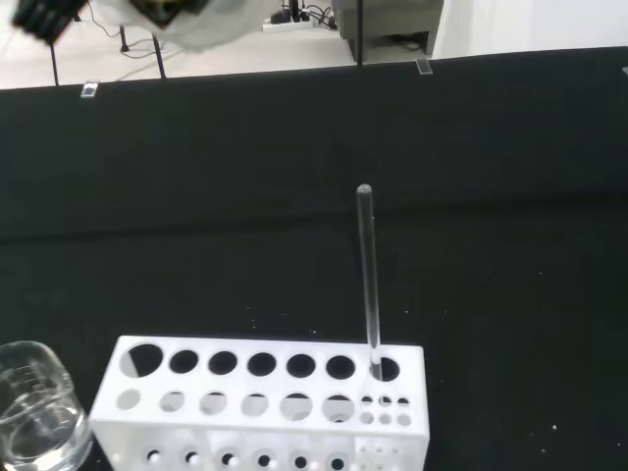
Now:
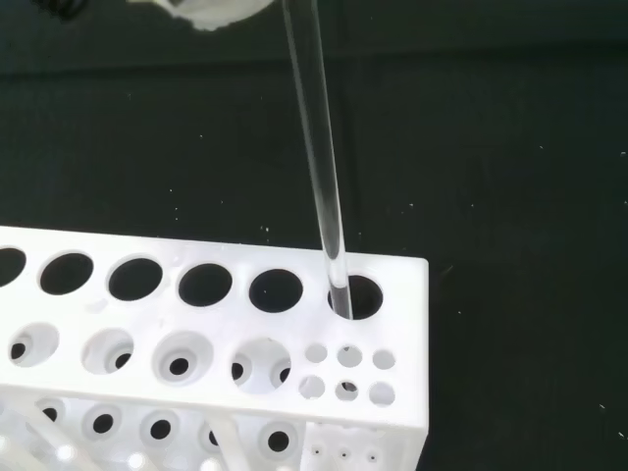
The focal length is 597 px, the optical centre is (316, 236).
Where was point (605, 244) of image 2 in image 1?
[531, 333]
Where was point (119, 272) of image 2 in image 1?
[251, 360]
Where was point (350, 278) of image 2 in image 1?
[381, 358]
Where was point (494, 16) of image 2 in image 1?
[451, 177]
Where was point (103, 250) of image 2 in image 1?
[240, 349]
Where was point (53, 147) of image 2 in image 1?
[163, 281]
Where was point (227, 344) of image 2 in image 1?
[318, 398]
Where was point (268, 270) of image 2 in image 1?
[334, 356]
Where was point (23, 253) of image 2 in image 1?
[193, 353]
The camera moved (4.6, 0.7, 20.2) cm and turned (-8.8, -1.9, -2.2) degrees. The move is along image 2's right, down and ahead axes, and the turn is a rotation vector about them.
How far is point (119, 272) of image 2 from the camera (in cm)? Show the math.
Same point in image 1: (251, 360)
Lens distortion: small
Corrected for the turn = (251, 360) rotated by (8.8, 1.9, 2.2) degrees = (269, 264)
Parallax in x = 269 - 119 = 150 px
Pixels from centre = 269 - 316 = -47 px
Depth = (focal length × move right - pixels from centre × move ahead) / parallax = (597 × 4.6 - (-47) × 20.2) / 150 = (2746.2 - (-949.4)) / 150 = 3695.6 / 150 = 24.6 cm
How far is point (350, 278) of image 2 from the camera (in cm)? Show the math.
Same point in image 1: (381, 358)
Lens distortion: small
Corrected for the turn = (381, 358) rotated by (8.8, 1.9, 2.2) degrees = (397, 268)
Parallax in x = 397 - 350 = 47 px
Pixels from centre = 397 - 316 = 81 px
Depth = (focal length × move right - pixels from centre × move ahead) / parallax = (597 × 4.6 - 81 × 20.2) / 47 = (2746.2 - 1636.2) / 47 = 1110 / 47 = 23.6 cm
